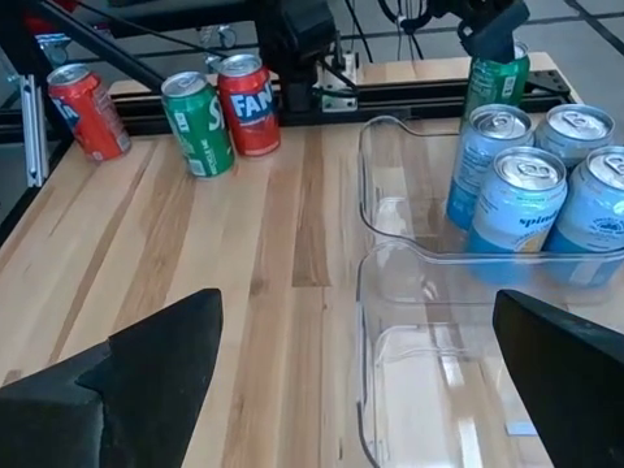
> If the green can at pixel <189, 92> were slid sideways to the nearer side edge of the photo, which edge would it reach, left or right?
left
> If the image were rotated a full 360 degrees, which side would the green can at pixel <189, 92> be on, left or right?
left
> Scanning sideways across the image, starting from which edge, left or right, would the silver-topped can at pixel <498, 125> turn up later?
left
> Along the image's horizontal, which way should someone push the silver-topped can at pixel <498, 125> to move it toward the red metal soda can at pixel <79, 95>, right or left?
left
